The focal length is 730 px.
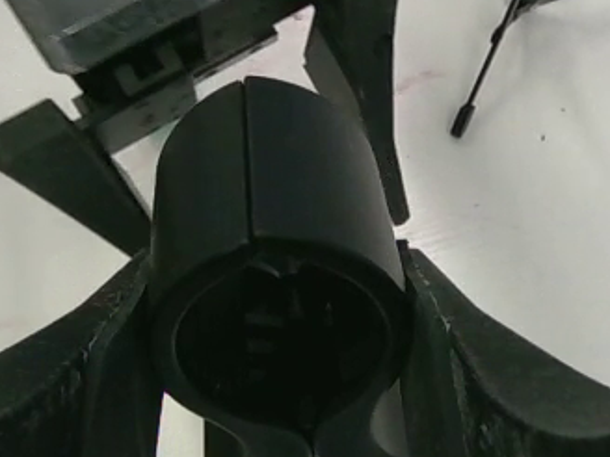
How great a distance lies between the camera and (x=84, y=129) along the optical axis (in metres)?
0.236

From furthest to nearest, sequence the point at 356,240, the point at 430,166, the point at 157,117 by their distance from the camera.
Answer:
the point at 430,166, the point at 157,117, the point at 356,240

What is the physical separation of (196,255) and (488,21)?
0.430 metres

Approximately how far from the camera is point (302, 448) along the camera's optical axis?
138mm

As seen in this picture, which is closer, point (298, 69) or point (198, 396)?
point (198, 396)

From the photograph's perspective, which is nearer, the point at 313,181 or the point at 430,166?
the point at 313,181

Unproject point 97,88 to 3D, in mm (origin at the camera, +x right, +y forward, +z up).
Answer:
(-67, 235, 46)

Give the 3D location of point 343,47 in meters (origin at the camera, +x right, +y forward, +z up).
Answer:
(0.012, 0.226, 0.057)

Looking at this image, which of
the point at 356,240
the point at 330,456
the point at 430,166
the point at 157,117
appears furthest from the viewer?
the point at 430,166

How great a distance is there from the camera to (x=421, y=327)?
0.110 metres

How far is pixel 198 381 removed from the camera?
0.413 feet

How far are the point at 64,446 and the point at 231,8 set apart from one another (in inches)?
6.08

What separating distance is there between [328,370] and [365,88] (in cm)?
12.8

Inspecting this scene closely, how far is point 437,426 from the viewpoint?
0.097 metres

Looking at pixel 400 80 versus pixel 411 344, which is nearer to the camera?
pixel 411 344

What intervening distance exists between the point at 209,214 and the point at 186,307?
0.015 m

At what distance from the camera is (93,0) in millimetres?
139

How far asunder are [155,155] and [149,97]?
261 millimetres

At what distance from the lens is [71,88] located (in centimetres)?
51.9

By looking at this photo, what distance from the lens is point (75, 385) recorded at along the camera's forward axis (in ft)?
0.282

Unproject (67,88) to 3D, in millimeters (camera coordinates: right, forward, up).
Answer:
(-170, 520, 101)

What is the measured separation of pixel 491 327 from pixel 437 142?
38.0 cm

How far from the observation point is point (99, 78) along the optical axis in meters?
0.231
